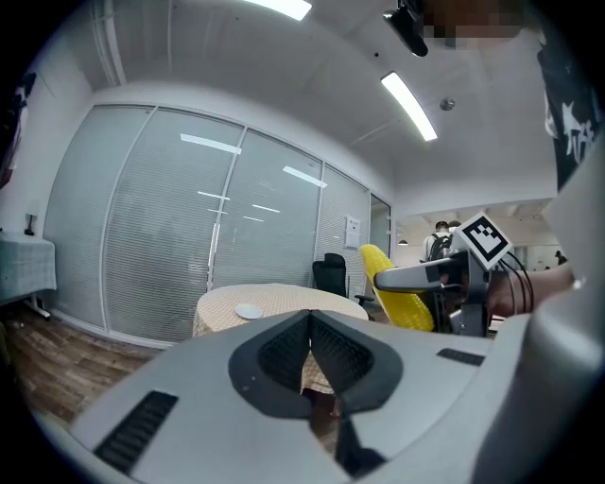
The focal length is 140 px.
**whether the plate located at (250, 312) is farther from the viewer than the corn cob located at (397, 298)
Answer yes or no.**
Yes

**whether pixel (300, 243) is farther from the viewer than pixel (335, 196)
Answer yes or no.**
No

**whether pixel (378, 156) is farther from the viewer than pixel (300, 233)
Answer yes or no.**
Yes

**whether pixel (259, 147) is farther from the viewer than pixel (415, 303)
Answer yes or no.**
Yes

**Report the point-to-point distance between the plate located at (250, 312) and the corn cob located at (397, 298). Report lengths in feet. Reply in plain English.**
Straight-line distance, the plate located at (250, 312) to the corn cob located at (397, 298): 2.0 ft.

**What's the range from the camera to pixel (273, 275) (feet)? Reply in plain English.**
Pixel (273, 275) appears at a camera distance of 4.6 ft.

